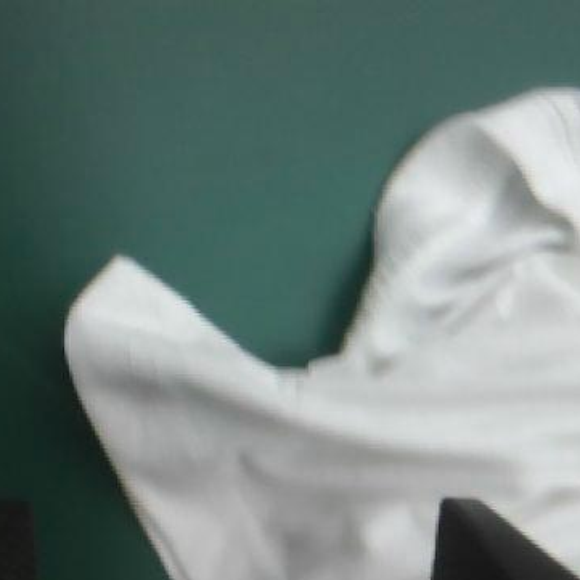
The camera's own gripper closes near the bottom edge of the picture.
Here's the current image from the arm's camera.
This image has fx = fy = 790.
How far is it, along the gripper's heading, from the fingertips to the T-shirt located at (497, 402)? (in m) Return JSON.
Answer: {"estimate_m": 0.104}
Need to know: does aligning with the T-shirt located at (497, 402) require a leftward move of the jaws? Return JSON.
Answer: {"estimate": false}
